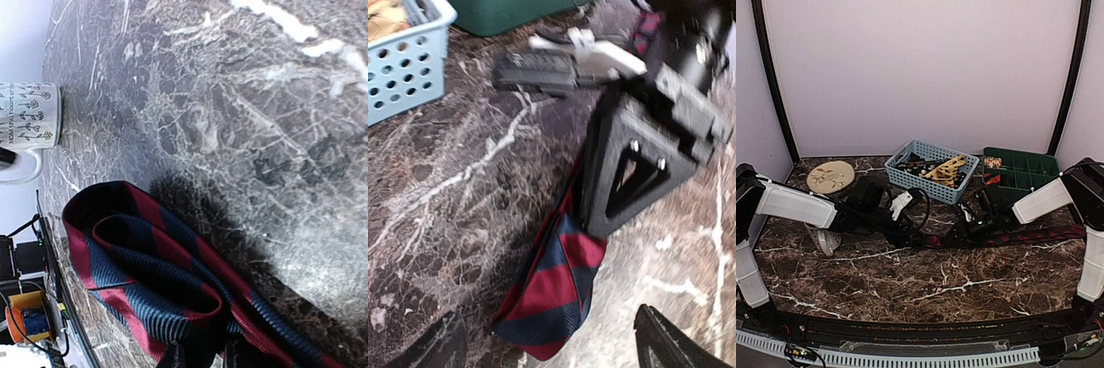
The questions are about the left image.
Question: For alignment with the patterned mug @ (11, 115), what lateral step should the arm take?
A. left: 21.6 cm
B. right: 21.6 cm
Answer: A

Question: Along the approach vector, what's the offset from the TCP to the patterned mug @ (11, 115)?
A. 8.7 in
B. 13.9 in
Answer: A

